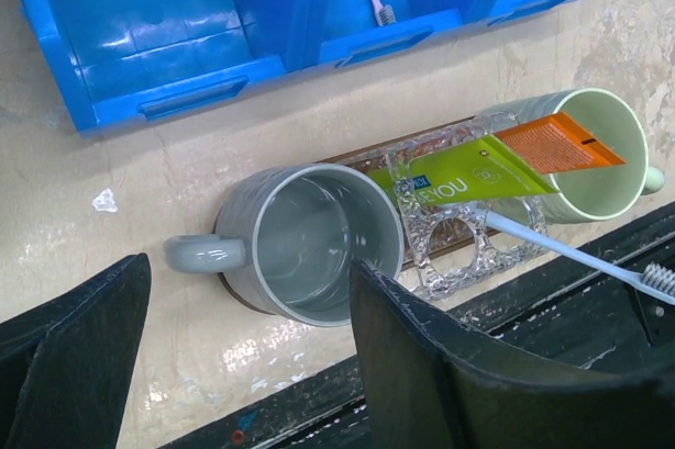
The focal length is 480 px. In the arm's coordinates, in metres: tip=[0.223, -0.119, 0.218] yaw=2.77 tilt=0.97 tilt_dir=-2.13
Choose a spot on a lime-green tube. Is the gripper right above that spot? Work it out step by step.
Lime-green tube: pixel (474, 171)
Going straight down, the gripper lands at: (205, 254)
Gap right in the image ≈ 0.131 m
Gap up in the image ≈ 0.044 m
Image right, in the arm's axes = (cos(yaw), sin(yaw)) = (cos(2.77), sin(2.77)) = (-0.932, 0.363)
Image up, in the arm's axes = (-sin(yaw), cos(yaw)) = (-0.363, -0.932)
Move = gap right × image right + gap up × image up = 0.131 × (-0.932, 0.363) + 0.044 × (-0.363, -0.932) = (-0.138, 0.007) m
New position = tip + move = (0.223, -0.119) + (-0.138, 0.007) = (0.085, -0.112) m
Length of the move = √((-0.138)² + 0.007²) = 0.138 m
Lined up (within 0.02 m)? 0.138 ≥ 0.02, so no
